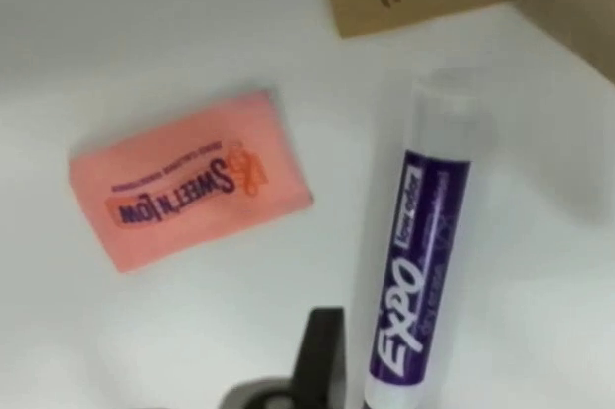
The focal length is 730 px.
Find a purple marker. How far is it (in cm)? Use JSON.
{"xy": [447, 103], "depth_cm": 19.2}
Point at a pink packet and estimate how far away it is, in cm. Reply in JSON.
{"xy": [195, 181], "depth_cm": 19.9}
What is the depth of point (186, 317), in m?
0.215
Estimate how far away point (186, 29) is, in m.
0.187
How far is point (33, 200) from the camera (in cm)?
20.3
